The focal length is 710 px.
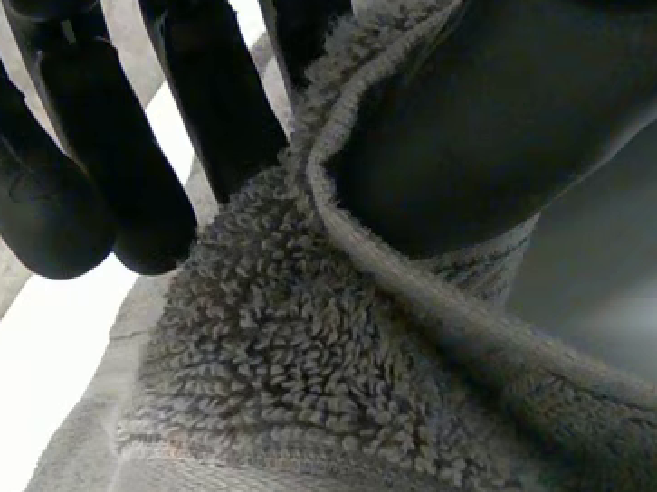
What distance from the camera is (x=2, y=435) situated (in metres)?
0.453

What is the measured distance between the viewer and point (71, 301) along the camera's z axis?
518mm

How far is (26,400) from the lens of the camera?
46.0 centimetres

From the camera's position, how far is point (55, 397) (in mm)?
436
